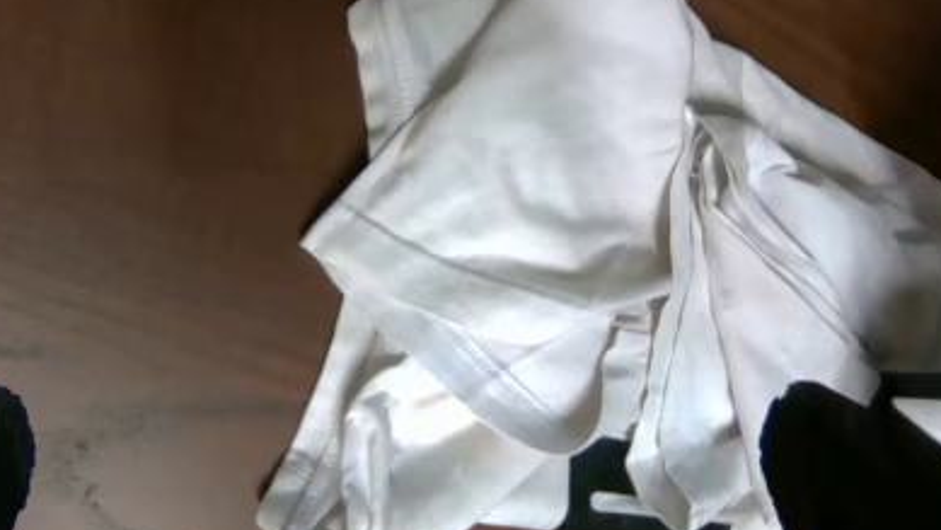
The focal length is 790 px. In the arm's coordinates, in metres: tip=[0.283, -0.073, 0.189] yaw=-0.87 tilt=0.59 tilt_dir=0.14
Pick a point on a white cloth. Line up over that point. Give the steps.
White cloth: pixel (622, 245)
Where the gripper would land: (209, 261)
Offset right in the picture ≈ 0.159 m
Offset up in the picture ≈ 0.004 m
Picture right, in the arm's axes = (cos(yaw), sin(yaw)) = (cos(-0.87), sin(-0.87)) = (0.645, -0.764)
Picture up, in the arm's axes = (-sin(yaw), cos(yaw)) = (0.764, 0.645)
Move = offset right * picture right + offset up * picture up = 0.159 * (0.645, -0.764) + 0.004 * (0.764, 0.645) = (0.106, -0.119) m
Goal = tip + move = (0.283, -0.073) + (0.106, -0.119) = (0.389, -0.192) m
Distance to move = sqrt(0.106^2 + (-0.119)^2) = 0.159 m
Already lined up (within 0.02 m)? 0.159 >= 0.02, so no
